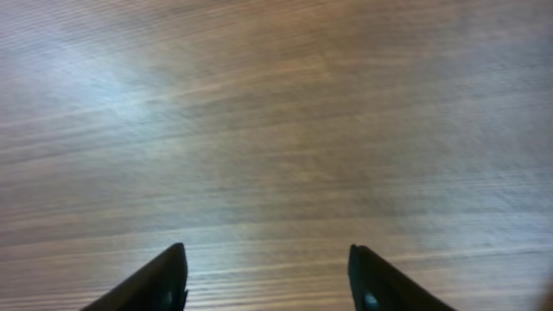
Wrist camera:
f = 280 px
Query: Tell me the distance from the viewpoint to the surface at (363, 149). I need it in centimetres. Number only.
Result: 16.8
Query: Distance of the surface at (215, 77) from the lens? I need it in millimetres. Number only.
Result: 168
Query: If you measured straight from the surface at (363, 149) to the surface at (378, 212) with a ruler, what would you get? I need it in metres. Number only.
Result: 0.042
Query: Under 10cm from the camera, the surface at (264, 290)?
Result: no
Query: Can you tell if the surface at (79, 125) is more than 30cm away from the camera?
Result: no
